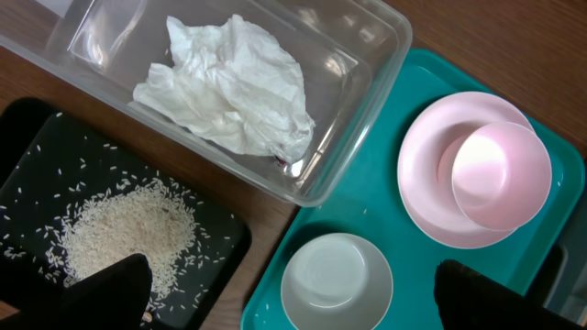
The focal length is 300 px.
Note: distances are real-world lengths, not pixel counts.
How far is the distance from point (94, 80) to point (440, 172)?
0.410m

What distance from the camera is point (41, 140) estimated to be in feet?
1.046

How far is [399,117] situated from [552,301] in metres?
0.286

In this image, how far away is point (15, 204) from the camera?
31.9 cm

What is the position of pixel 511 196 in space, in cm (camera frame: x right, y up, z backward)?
(27.3, -3.8, -37.1)

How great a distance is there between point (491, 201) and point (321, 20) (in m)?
0.306

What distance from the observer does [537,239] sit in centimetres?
38.4

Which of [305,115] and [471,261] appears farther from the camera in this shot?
[471,261]

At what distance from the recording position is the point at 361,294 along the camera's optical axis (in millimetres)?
353

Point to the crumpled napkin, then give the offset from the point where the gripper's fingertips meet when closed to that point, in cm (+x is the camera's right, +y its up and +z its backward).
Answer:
[228, 87], offset (-6.2, 10.9, -19.1)

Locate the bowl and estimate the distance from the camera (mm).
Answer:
(335, 275), 356 mm

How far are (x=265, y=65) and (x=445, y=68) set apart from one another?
0.719 ft

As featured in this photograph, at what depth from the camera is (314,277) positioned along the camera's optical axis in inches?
13.93

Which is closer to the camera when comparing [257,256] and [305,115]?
[305,115]

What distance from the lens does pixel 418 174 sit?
36.4 cm

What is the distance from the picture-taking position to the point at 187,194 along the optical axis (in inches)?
13.29

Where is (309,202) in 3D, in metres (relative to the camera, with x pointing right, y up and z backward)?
(0.013, -0.030, -0.251)

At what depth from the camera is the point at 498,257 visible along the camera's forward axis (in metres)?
0.383

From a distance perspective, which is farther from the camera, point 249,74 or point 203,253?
point 203,253
